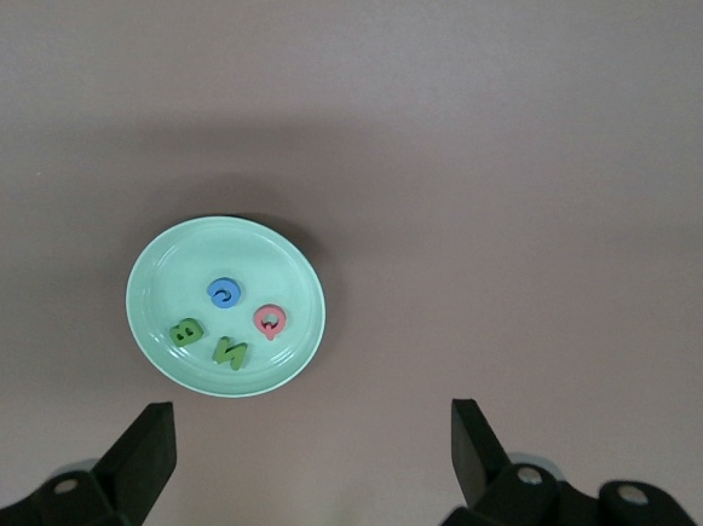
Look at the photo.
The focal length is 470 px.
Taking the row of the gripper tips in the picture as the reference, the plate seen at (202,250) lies above it.
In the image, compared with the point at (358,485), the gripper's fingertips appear higher.
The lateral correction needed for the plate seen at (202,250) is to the left.
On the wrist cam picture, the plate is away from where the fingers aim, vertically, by 0.011 m up.
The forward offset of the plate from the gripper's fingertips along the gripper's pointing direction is 0.310 m.
